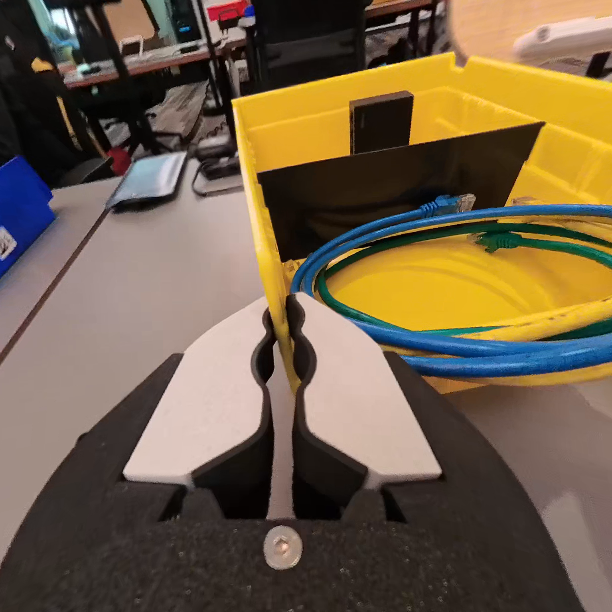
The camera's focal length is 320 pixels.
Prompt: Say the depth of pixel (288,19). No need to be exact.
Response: 146 centimetres

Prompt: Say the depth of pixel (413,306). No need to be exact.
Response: 22 centimetres

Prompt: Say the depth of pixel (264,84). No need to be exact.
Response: 160 centimetres

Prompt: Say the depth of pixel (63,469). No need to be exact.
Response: 6 centimetres

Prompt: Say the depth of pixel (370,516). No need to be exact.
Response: 5 centimetres

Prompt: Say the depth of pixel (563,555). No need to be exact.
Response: 16 centimetres

